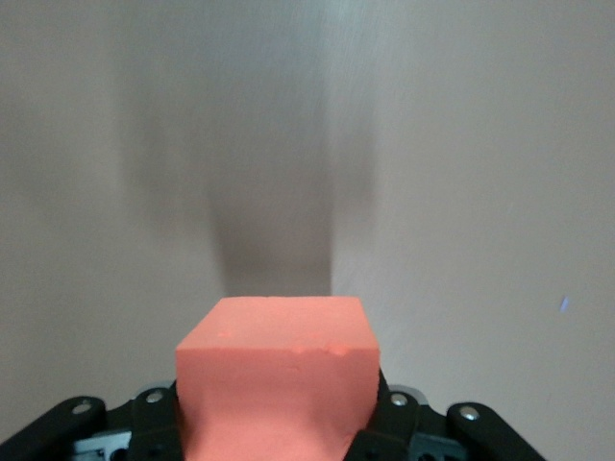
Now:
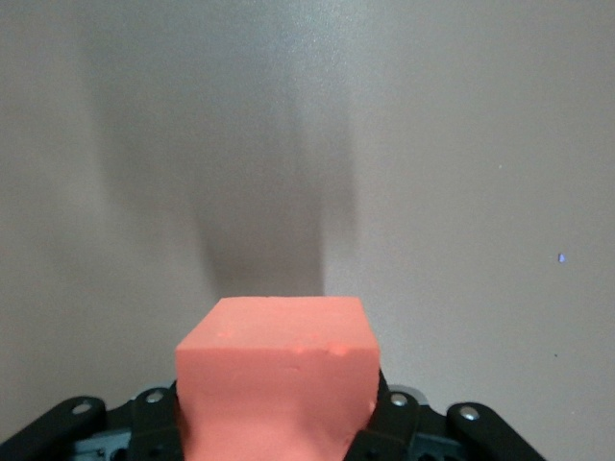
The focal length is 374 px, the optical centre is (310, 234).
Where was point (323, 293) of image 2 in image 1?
[329, 290]
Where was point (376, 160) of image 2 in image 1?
[392, 162]
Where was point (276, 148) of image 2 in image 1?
[293, 145]
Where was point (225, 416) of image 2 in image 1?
moved
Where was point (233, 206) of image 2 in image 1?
[249, 202]
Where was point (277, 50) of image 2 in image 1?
[298, 46]
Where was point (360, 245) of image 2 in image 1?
[373, 244]
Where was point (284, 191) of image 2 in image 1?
[300, 189]
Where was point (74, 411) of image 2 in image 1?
on the gripper
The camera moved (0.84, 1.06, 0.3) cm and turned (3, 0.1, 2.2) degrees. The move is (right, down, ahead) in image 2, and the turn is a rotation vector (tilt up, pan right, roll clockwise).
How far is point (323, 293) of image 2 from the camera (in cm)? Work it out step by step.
Match in image 1: (329, 290)
Lens distortion: small
With the camera's turn undone = (329, 290) rotated by (-3, -0.1, -2.2) degrees = (331, 309)
Shift in y = 309 - 293 = 16 px
Pixels from centre = 309 - 234 = 75 px
Depth = (focal length * move down - pixels from centre * move ahead) / shift = (374 * 1.06 - 75 * 0.3) / 16 = (396.44 - 22.5) / 16 = 373.94 / 16 = 23.4 cm
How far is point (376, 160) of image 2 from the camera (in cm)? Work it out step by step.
Match in image 1: (392, 162)
Lens distortion: small
With the camera's turn undone = (392, 162) rotated by (-3, -0.1, -2.2) degrees = (388, 179)
Shift in y = 179 - 160 = 19 px
Pixels from centre = 179 - 234 = -55 px
Depth = (focal length * move down - pixels from centre * move ahead) / shift = (374 * 1.06 - (-55) * 0.3) / 19 = (396.44 - (-16.5)) / 19 = 412.94 / 19 = 21.7 cm
